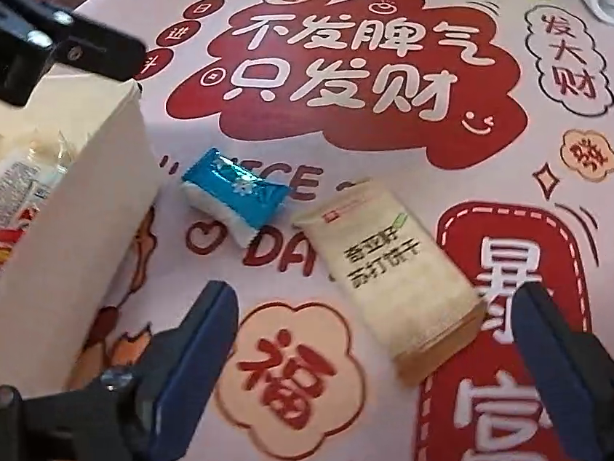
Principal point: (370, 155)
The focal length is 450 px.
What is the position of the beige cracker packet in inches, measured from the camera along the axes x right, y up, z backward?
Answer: (0.4, -2.5, -9.3)
